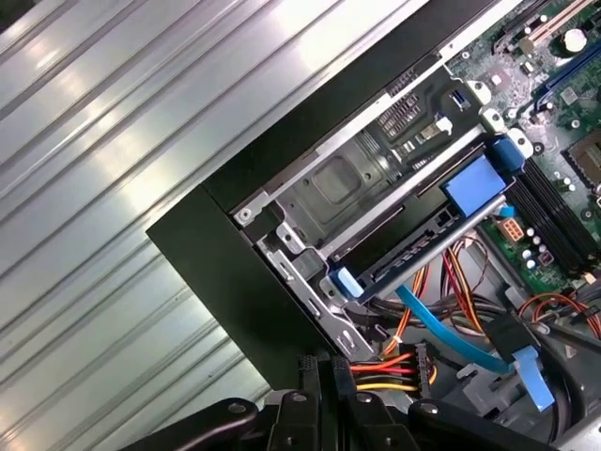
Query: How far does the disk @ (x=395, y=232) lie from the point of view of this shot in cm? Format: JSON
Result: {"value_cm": 19.7}
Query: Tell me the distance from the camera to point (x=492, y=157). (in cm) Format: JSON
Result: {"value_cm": 19.2}
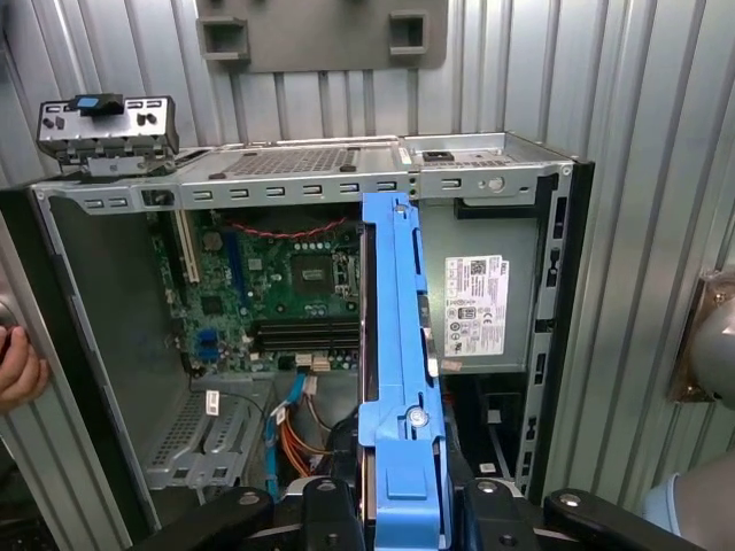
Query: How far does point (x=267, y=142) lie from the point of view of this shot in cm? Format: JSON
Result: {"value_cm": 41.8}
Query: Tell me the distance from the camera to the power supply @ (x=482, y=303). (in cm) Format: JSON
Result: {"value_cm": 31.4}
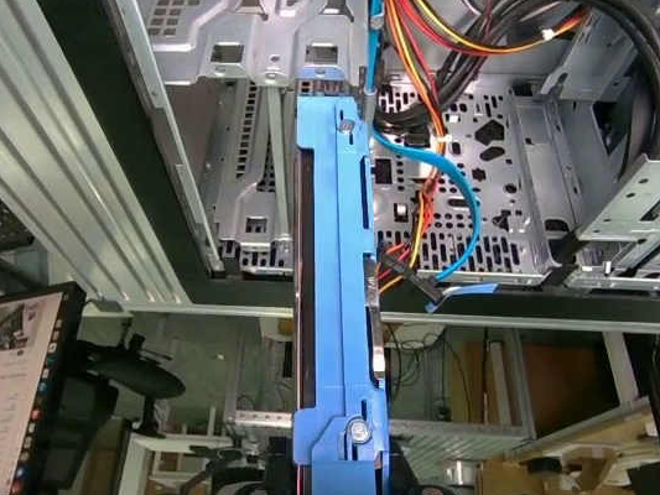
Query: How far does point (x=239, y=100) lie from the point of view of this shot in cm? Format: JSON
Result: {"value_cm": 34.0}
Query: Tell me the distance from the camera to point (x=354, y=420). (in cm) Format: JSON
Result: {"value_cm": 12.9}
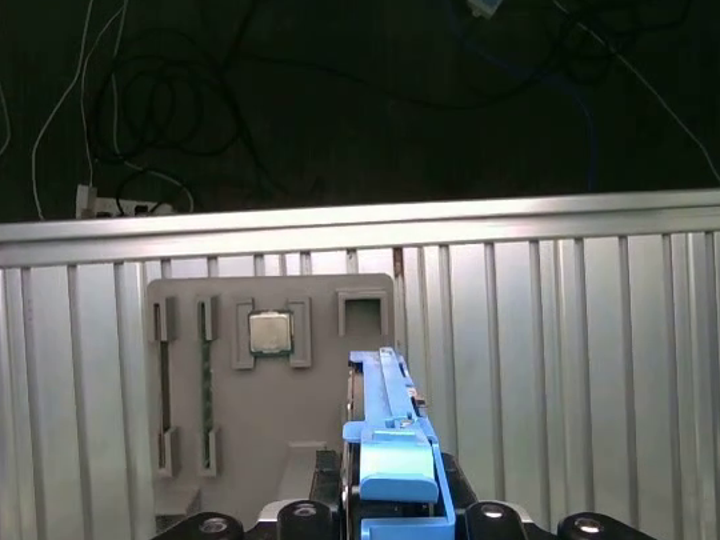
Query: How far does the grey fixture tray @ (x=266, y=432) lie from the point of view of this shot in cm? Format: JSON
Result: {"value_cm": 44.4}
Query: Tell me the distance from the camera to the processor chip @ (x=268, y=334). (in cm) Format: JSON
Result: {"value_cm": 43.2}
